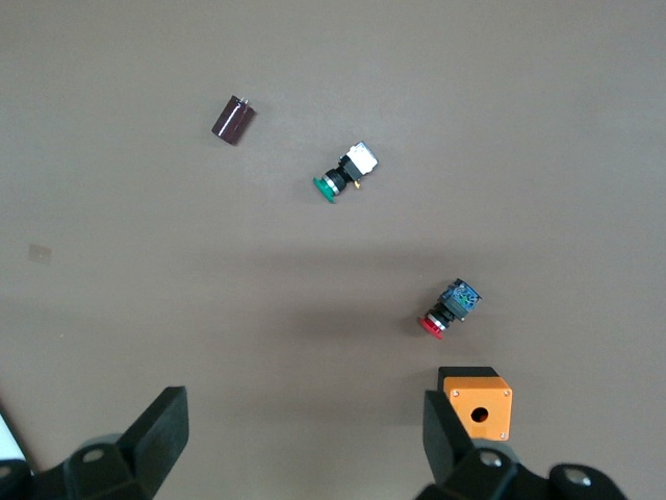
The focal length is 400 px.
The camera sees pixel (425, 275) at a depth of 53.4 cm.
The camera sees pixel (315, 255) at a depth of 53.2 cm.
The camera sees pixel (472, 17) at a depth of 48.0 cm.
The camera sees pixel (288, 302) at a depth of 54.3 cm.
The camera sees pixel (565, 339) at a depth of 54.7 cm.
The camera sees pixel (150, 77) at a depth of 49.6 cm.
